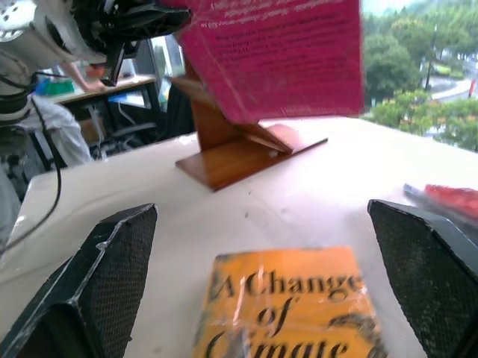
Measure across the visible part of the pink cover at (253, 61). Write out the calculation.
Physical size ~ 16.8 cm
Edge pixels: (190, 61), (362, 61)
Apparent size = 362 - 190 = 172 px
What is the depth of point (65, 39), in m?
0.267
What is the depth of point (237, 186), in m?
0.497
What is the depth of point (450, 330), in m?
0.063
